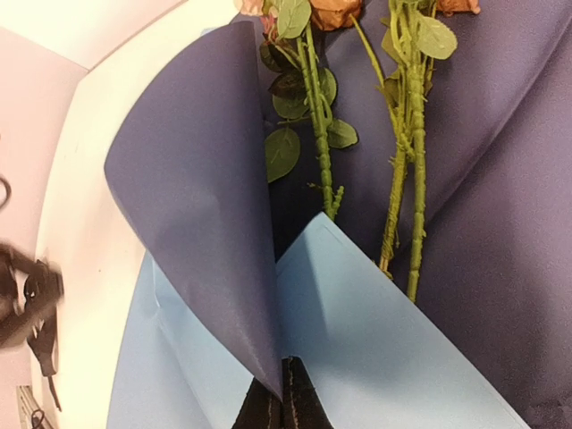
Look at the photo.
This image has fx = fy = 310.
A string stretched from the spot at pixel (113, 359) to the spot at pixel (70, 140) would measure forty-two centimetres.
The distance from the camera to the spot at pixel (524, 337) comes out to eleven centimetres.
The additional distance from the camera to the spot at pixel (95, 415), beyond the spot at pixel (133, 169), is nineteen centimetres.
